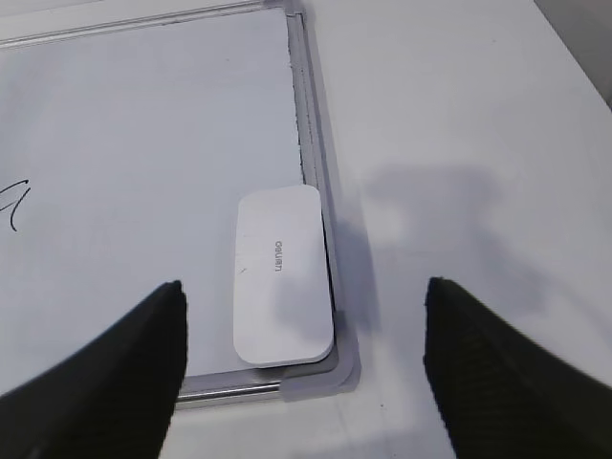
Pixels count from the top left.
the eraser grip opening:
61 millimeters
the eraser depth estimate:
301 millimeters
